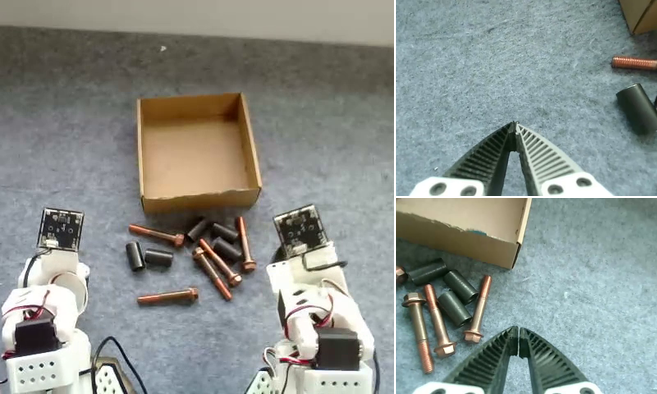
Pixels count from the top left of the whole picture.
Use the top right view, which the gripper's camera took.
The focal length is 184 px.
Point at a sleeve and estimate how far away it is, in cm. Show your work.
Pixel: (637, 107)
Edges: (627, 87), (652, 133)
Span in pixels = √((652 - 627)² + (133 - 87)²) = 52 px
Real span ≈ 3.4 cm
Distance from the camera = focal length × real span / span in pixels = 184 × 3.4 / 52 = 12.0 cm
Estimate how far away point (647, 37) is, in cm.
14.9
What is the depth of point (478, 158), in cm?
9.0
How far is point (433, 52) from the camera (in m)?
0.19
